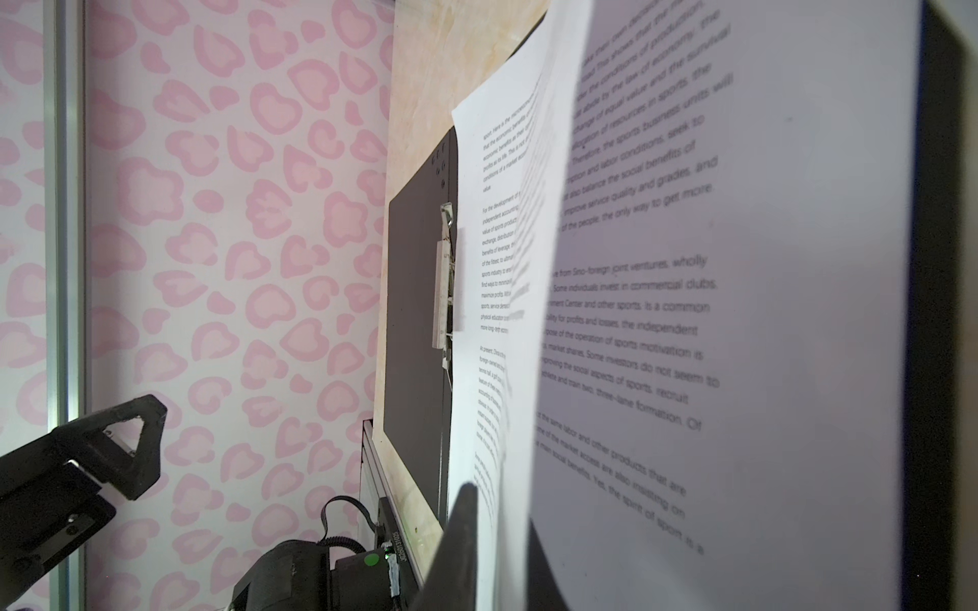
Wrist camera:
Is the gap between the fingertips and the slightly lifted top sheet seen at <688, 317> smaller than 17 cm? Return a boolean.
true
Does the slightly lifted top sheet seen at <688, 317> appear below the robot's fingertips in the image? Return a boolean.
false
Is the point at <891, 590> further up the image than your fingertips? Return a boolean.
false
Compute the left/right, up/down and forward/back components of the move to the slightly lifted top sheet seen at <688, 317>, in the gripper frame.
right: 6.0 cm; up: 4.0 cm; forward: 2.5 cm
